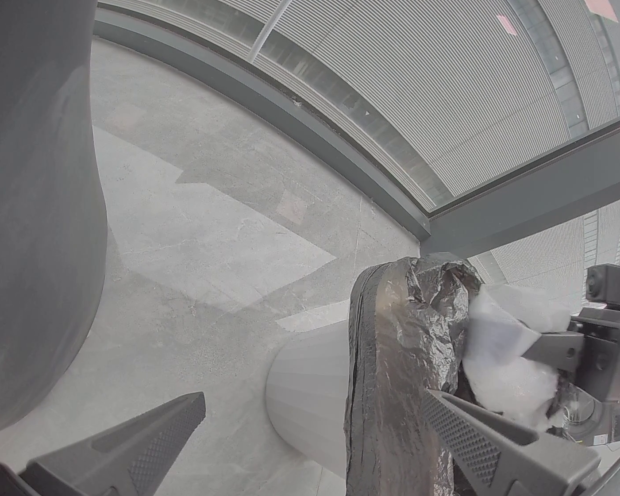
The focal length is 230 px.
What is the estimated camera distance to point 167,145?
31.5 centimetres

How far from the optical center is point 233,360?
256mm

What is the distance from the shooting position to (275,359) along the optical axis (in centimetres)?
28.0

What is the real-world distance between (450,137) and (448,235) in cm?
26.4

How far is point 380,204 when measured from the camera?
603 mm

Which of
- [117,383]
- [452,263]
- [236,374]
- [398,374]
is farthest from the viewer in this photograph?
[236,374]

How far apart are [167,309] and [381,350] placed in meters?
0.242

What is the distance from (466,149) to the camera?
0.494m

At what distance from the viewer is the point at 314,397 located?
17.7 cm

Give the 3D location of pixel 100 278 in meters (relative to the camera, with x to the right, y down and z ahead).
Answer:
(-0.204, 0.023, 0.174)

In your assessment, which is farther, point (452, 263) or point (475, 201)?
point (475, 201)

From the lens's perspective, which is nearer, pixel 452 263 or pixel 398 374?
pixel 398 374

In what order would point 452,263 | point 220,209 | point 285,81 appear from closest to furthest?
point 452,263, point 220,209, point 285,81

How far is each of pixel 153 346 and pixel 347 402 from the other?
22.0 cm

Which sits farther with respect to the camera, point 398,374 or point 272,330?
point 272,330

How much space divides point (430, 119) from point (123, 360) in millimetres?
692

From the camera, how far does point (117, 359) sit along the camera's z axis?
0.591ft

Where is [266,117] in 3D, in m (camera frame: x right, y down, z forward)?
(-0.093, -0.284, 0.467)

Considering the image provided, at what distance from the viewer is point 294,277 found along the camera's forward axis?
0.362 m

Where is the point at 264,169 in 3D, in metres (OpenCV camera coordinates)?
(-0.082, -0.146, 0.415)

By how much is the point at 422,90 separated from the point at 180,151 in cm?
48.6

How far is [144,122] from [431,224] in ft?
2.450

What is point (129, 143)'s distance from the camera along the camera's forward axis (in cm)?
27.9
